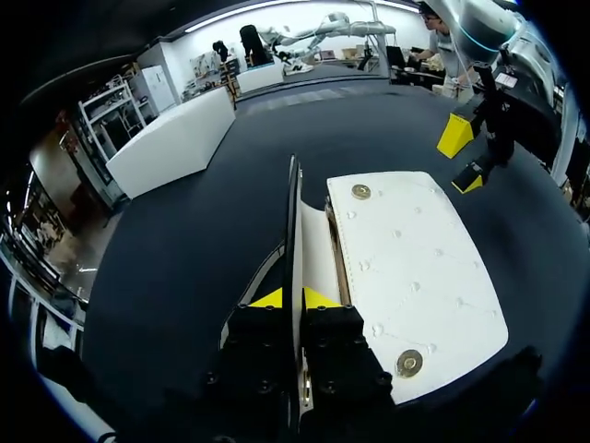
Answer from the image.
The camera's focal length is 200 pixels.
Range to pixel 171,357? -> About 6.1 inches
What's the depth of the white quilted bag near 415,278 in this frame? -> About 4.7 inches
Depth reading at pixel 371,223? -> About 6.3 inches
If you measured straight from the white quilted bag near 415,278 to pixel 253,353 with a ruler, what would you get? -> About 4.7 inches
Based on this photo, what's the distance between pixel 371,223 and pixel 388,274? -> About 1.9 inches
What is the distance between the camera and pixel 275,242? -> About 9.6 inches
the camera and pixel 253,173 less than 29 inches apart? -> Yes
